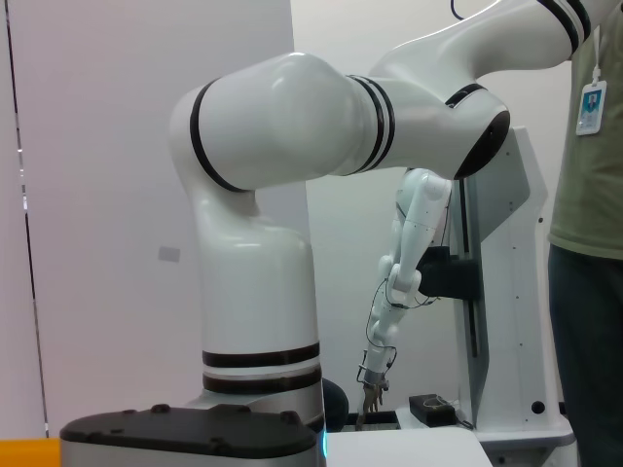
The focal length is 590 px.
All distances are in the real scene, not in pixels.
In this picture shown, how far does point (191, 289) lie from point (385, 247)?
6.135ft

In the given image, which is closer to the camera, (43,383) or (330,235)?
(43,383)

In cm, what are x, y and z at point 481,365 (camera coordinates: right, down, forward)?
(60.2, 44.2, 203.7)

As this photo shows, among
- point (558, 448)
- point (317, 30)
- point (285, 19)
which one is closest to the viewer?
point (285, 19)

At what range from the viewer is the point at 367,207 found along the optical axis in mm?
2634

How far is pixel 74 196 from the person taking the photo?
848mm

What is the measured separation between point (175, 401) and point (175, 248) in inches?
8.54

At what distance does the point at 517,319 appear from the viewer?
199.9 centimetres

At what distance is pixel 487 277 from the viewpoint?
1.997m

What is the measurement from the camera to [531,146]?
6.420 feet

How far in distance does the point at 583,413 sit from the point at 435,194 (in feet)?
2.718

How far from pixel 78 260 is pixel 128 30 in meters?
0.333

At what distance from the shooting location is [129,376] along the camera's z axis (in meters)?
0.850

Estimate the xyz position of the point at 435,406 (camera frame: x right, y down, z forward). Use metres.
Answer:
(0.458, 0.597, 2.091)

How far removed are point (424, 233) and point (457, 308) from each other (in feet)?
1.298

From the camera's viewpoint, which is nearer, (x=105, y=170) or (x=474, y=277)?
(x=105, y=170)

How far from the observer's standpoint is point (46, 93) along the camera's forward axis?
845mm

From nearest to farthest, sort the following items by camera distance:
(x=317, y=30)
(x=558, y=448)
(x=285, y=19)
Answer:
(x=285, y=19), (x=558, y=448), (x=317, y=30)

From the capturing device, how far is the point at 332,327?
267.7 cm

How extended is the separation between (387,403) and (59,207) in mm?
2143

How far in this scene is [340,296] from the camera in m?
2.664

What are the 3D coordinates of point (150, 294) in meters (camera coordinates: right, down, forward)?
(-0.220, 0.083, 0.847)
